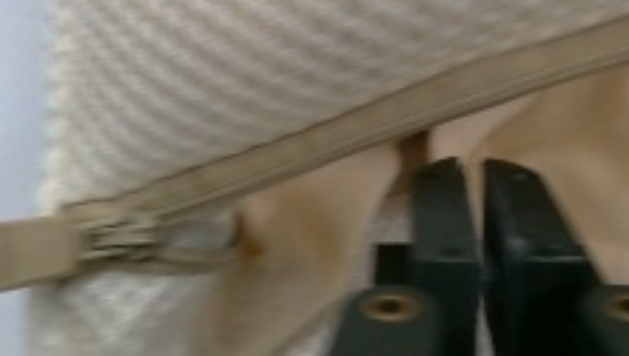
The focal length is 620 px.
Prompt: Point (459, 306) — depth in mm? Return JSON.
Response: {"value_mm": 75}

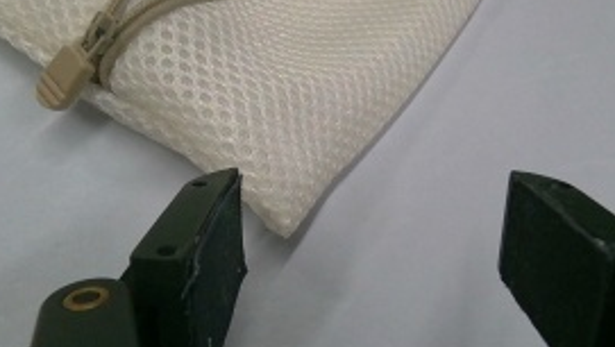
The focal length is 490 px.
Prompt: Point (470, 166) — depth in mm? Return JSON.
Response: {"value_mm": 164}

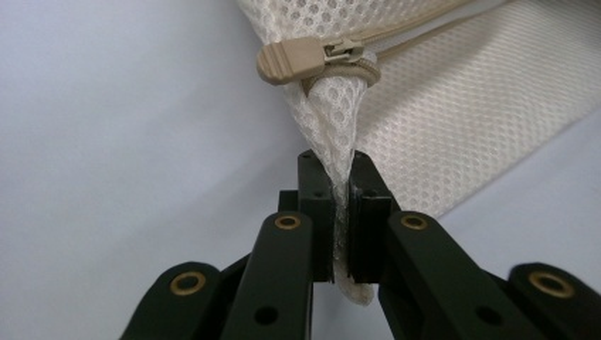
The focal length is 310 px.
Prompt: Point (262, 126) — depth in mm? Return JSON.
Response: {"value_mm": 152}

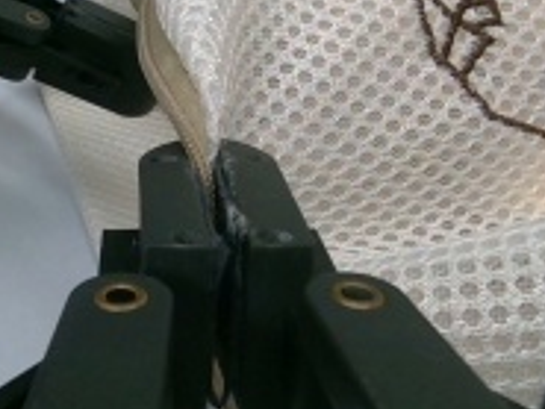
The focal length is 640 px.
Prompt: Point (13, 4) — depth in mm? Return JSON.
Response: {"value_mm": 165}

